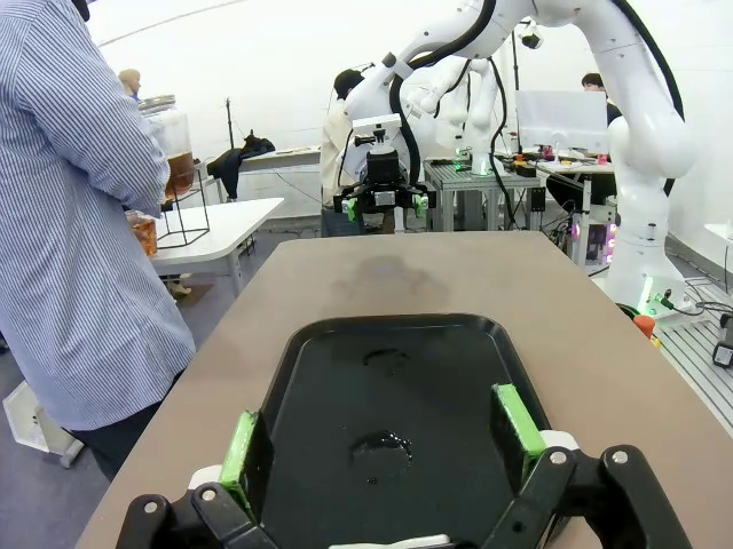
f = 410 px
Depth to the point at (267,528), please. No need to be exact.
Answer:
roughly 28 centimeters
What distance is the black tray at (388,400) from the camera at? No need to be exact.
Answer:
roughly 41 centimeters
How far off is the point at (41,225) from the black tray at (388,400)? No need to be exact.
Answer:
roughly 44 centimeters
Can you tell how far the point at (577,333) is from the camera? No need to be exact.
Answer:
roughly 50 centimeters
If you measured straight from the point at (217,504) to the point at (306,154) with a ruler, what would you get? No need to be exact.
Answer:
roughly 328 centimeters
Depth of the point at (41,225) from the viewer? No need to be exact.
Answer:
roughly 36 centimeters
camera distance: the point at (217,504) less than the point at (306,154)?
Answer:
yep
